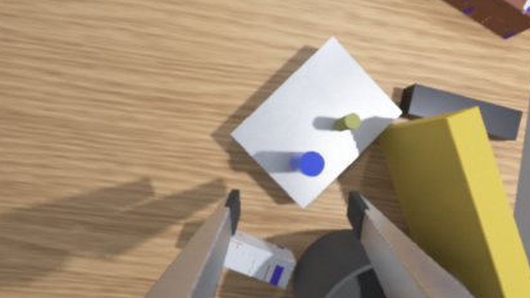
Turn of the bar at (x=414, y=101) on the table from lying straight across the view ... 13 degrees
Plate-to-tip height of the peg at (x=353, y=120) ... 3.1 centimeters
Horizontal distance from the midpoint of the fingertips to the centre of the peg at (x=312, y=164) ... 3.3 centimeters
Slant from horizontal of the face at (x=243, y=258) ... 0 degrees
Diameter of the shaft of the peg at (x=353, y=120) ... 1.5 centimeters
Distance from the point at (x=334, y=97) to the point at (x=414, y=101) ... 9.4 centimeters
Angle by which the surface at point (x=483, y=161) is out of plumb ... 90 degrees
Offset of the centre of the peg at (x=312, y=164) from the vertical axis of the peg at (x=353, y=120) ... 5.7 centimeters
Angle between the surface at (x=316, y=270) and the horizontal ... 86 degrees
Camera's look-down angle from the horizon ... 87 degrees
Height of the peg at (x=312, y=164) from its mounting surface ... 5.0 centimeters
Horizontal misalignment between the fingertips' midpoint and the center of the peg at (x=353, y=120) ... 9.0 centimeters
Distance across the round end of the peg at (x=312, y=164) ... 2.2 centimeters
